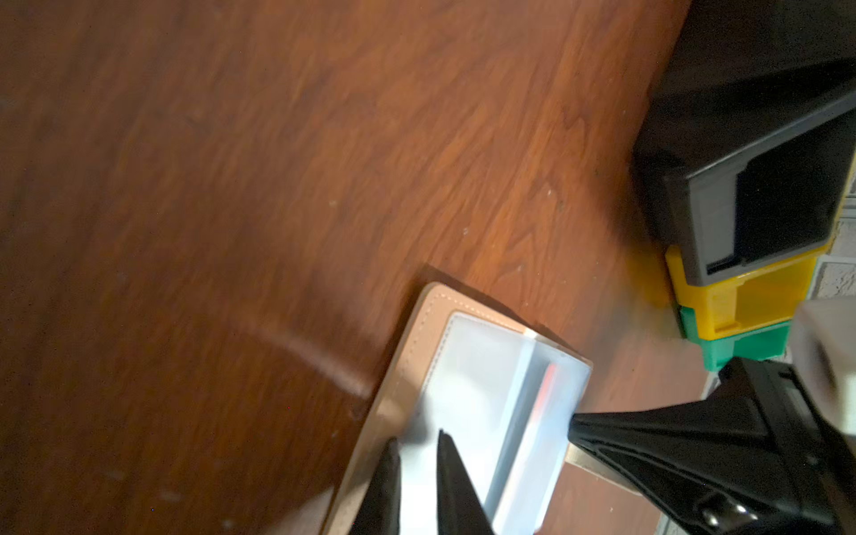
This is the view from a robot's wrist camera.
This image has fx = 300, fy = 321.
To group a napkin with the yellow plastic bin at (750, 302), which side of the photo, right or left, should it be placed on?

right

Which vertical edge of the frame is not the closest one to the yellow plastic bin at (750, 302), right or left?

left

